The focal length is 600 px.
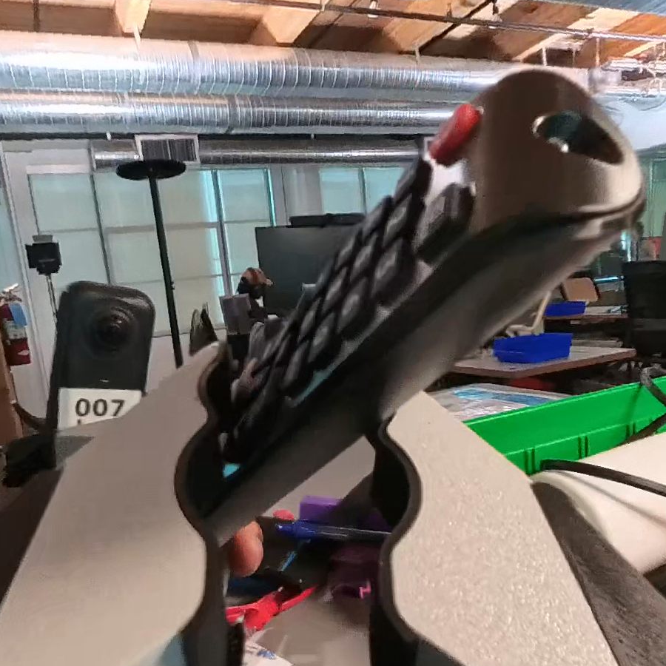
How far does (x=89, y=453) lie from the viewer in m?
0.09

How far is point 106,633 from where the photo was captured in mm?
64

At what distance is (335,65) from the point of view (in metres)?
5.22

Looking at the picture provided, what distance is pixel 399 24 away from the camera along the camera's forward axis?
5365 millimetres

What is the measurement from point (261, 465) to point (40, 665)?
5.1cm

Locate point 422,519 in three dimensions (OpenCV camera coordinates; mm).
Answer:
(13, 28, 85)

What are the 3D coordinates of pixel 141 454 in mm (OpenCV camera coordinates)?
(-32, 21, 95)

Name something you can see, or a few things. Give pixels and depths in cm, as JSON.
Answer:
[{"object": "remote", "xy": [402, 301], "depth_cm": 7.7}]

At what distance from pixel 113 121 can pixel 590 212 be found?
569.8cm

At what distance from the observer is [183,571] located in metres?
0.07

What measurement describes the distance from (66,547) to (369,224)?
0.207ft

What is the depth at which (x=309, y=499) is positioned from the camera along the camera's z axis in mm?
437

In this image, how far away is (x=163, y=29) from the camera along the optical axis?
4.96 m

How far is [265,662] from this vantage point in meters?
0.28
